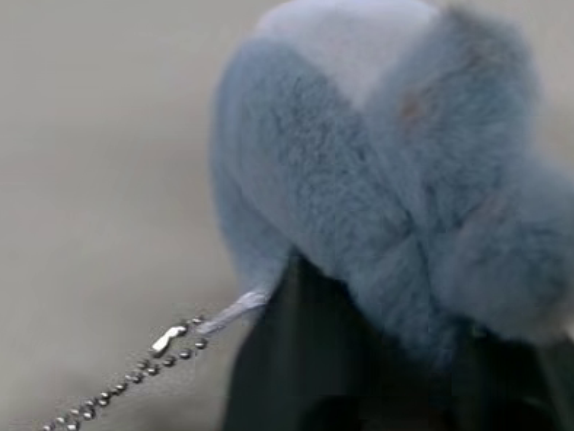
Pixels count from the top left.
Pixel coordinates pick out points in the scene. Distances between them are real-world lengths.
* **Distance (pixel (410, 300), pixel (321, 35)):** 0.04 m.
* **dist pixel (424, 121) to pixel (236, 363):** 0.03 m.
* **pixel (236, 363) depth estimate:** 0.07 m.
